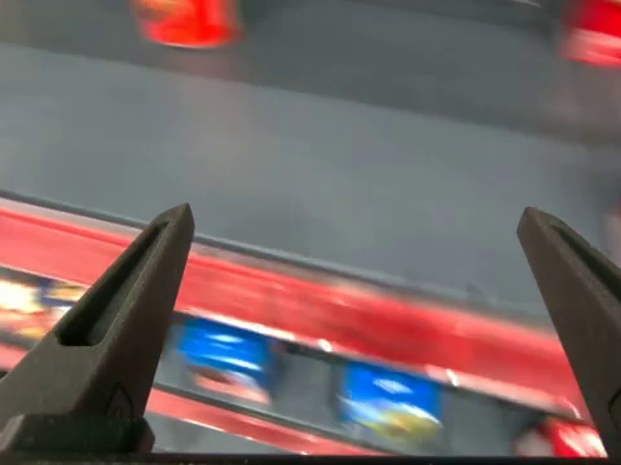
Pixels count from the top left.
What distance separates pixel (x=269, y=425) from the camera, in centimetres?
51.2 cm
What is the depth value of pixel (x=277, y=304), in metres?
0.239 m
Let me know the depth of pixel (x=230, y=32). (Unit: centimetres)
36.0 cm
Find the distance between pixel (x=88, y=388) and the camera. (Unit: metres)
0.069 m
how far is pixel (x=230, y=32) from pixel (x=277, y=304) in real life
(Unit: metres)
0.248 m
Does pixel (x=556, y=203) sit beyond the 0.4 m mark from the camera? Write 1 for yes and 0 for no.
0
